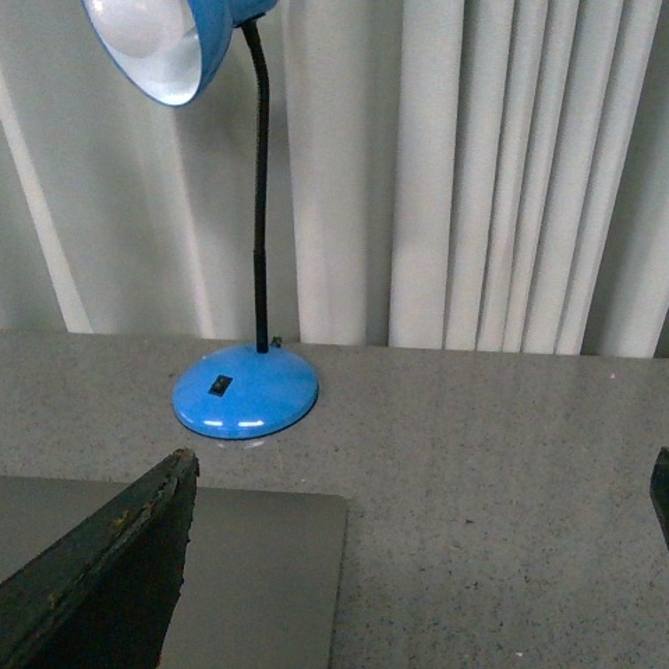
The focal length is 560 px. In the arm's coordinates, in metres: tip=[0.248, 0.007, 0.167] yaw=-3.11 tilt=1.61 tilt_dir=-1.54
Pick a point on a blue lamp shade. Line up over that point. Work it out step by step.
Blue lamp shade: pixel (169, 45)
Going straight down, the gripper lands: below the image
Gap right in the image ≈ -0.141 m
Gap up in the image ≈ 0.336 m
Image right, in the arm's axes = (cos(yaw), sin(yaw)) = (cos(-3.11), sin(-3.11)) = (-1.000, -0.032)
Image up, in the arm's axes = (-sin(yaw), cos(yaw)) = (0.032, -1.000)
Move = gap right · image right + gap up · image up = -0.141 · (-1.000, -0.032) + 0.336 · (0.032, -1.000) = (0.152, -0.331) m
Target = tip + move = (0.248, 0.007) + (0.152, -0.331) = (0.400, -0.324) m
Length of the move = √(0.152² + (-0.331)²) = 0.364 m
Lined up already (within 0.02 m)? 0.364 ≥ 0.02, so no
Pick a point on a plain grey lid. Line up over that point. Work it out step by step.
Plain grey lid: pixel (255, 606)
Going straight down, the gripper lands: below the image
Gap right in the image ≈ -0.085 m
Gap up in the image ≈ 0.152 m
Image right, in the arm's axes = (cos(yaw), sin(yaw)) = (cos(-3.11), sin(-3.11)) = (-1.000, -0.032)
Image up, in the arm's axes = (-sin(yaw), cos(yaw)) = (0.032, -1.000)
Move = gap right · image right + gap up · image up = -0.085 · (-1.000, -0.032) + 0.152 · (0.032, -1.000) = (0.090, -0.149) m
Target = tip + move = (0.248, 0.007) + (0.090, -0.149) = (0.338, -0.142) m
Length of the move = √(0.090² + (-0.149)²) = 0.174 m
Lined up already (within 0.02 m)? 0.174 ≥ 0.02, so no
